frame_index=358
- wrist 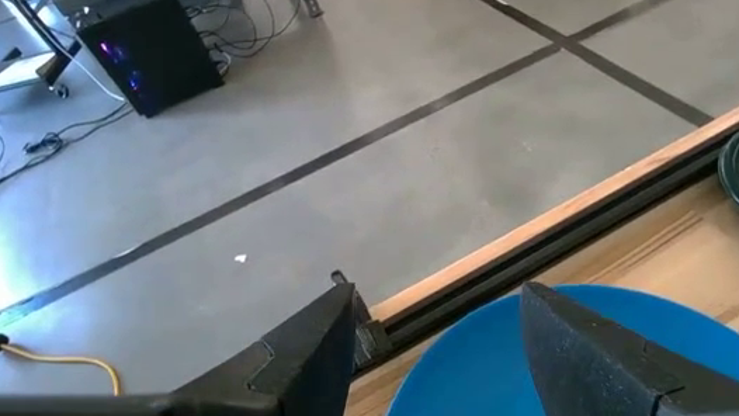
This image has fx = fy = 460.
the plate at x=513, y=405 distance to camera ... 0.27 m
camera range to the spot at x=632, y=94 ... 1.66 m
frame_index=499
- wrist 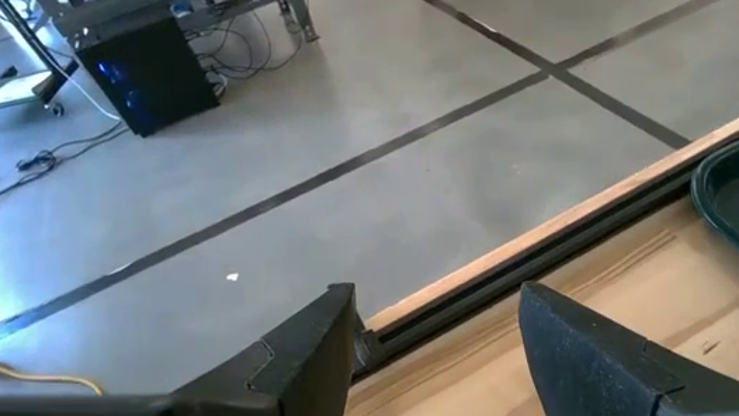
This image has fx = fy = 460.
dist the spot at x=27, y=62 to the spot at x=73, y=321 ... 2.58 m
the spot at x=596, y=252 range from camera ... 0.36 m
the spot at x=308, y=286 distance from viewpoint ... 1.55 m
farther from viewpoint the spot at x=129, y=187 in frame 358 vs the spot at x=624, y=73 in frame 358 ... the spot at x=129, y=187 in frame 358
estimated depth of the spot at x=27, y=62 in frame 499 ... 3.39 m
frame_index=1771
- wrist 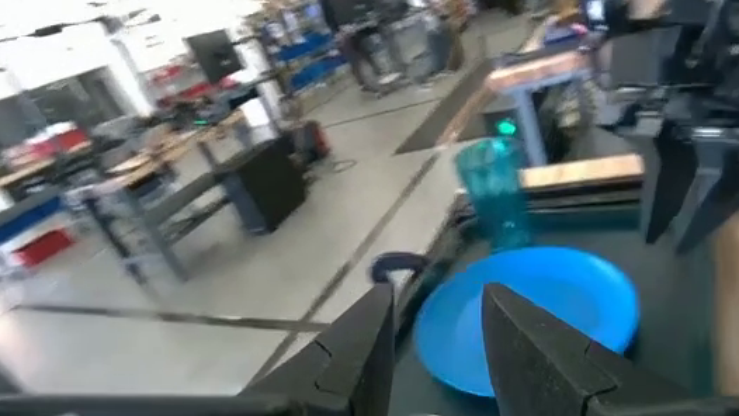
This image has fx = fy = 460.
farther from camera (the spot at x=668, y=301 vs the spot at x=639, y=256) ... the spot at x=639, y=256
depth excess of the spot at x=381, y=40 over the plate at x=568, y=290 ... 5.38 m
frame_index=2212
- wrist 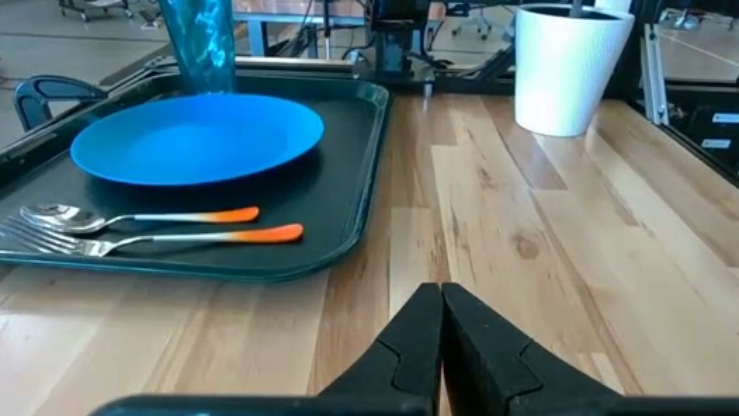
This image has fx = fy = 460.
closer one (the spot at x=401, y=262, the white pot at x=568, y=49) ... the spot at x=401, y=262
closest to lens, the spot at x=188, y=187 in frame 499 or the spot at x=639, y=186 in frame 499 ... the spot at x=639, y=186 in frame 499
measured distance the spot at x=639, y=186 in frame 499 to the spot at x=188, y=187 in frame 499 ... 2.02 m
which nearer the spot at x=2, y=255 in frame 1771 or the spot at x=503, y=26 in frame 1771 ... the spot at x=2, y=255 in frame 1771
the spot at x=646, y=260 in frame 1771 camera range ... 0.53 m
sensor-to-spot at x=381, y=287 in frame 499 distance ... 1.46 m
